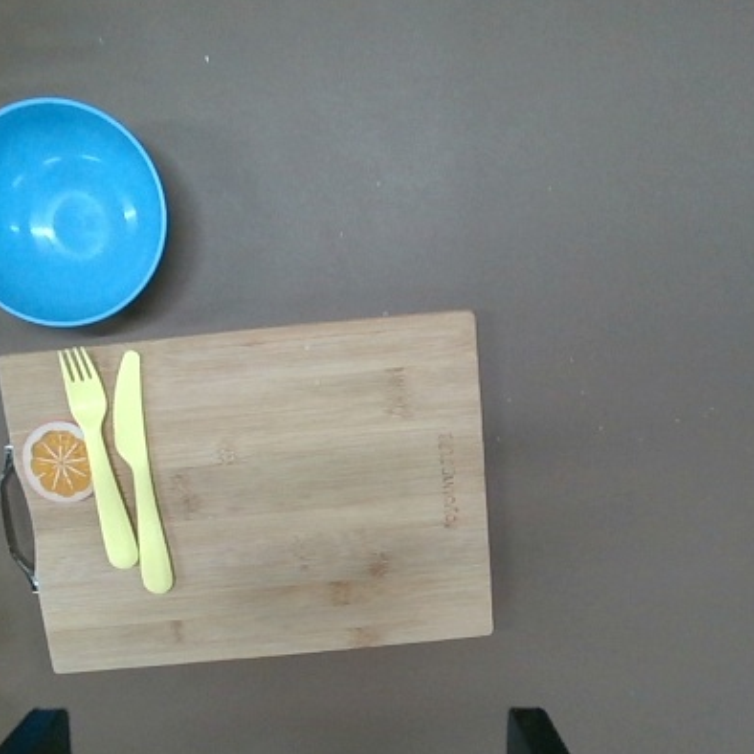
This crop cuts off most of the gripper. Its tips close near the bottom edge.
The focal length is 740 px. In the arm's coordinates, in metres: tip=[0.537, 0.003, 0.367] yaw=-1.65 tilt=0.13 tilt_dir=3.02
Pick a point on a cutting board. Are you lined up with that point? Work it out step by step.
Cutting board: pixel (320, 446)
Going straight down, the gripper lands at: (324, 420)
Gap right in the picture ≈ -0.003 m
Gap up in the picture ≈ -0.018 m
Picture right, in the arm's axes = (cos(yaw), sin(yaw)) = (cos(-1.65), sin(-1.65)) = (-0.079, -0.997)
Picture up, in the arm's axes = (-sin(yaw), cos(yaw)) = (0.997, -0.079)
Move = gap right × picture right + gap up × picture up = -0.003 × (-0.079, -0.997) + (-0.018) × (0.997, -0.079) = (-0.018, 0.004) m
Goal = tip + move = (0.537, 0.003) + (-0.018, 0.004) = (0.519, 0.007) m
Length of the move = √((-0.018)² + 0.004²) = 0.018 m
Lined up (within 0.02 m)? 0.018 < 0.02, so yes
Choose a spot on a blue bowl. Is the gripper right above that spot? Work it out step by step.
Blue bowl: pixel (52, 198)
Going straight down, the gripper lands at: (324, 420)
Gap right in the picture ≈ -0.175 m
Gap up in the picture ≈ 0.153 m
Picture right, in the arm's axes = (cos(yaw), sin(yaw)) = (cos(-1.65), sin(-1.65)) = (-0.079, -0.997)
Picture up, in the arm's axes = (-sin(yaw), cos(yaw)) = (0.997, -0.079)
Move = gap right × picture right + gap up × picture up = -0.175 × (-0.079, -0.997) + 0.153 × (0.997, -0.079) = (0.166, 0.162) m
Goal = tip + move = (0.537, 0.003) + (0.166, 0.162) = (0.703, 0.165) m
Length of the move = √(0.166² + 0.162²) = 0.232 m
Lined up (within 0.02 m)? 0.232 ≥ 0.02, so no
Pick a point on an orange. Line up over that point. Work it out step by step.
Orange: pixel (56, 456)
Going straight down, the gripper lands at: (324, 420)
Gap right in the picture ≈ -0.187 m
Gap up in the picture ≈ -0.020 m
Picture right, in the arm's axes = (cos(yaw), sin(yaw)) = (cos(-1.65), sin(-1.65)) = (-0.079, -0.997)
Picture up, in the arm's axes = (-sin(yaw), cos(yaw)) = (0.997, -0.079)
Move = gap right × picture right + gap up × picture up = -0.187 × (-0.079, -0.997) + (-0.020) × (0.997, -0.079) = (-0.005, 0.188) m
Goal = tip + move = (0.537, 0.003) + (-0.005, 0.188) = (0.532, 0.191) m
Length of the move = √((-0.005)² + 0.188²) = 0.188 m
Lined up to begin with (within 0.02 m)? 0.188 ≥ 0.02, so no
